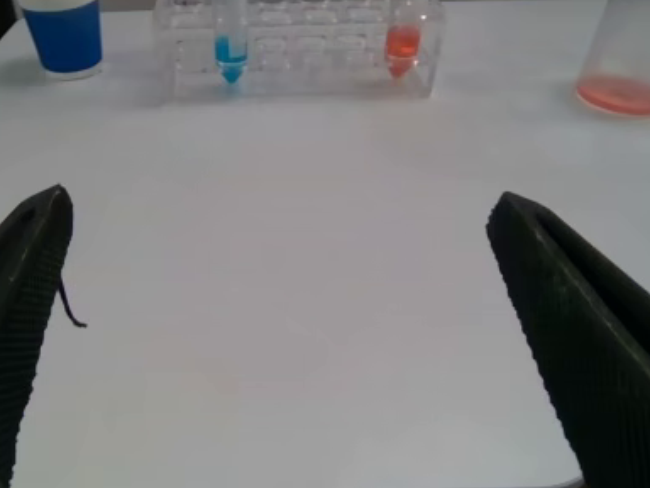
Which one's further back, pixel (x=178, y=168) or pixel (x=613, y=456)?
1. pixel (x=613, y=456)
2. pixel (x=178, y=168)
2
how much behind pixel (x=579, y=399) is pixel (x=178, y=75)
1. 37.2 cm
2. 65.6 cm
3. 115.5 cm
1
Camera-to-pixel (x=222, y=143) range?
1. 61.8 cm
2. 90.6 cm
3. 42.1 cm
3
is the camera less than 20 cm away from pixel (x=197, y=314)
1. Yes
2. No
2
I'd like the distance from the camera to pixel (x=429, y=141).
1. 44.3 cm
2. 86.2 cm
1
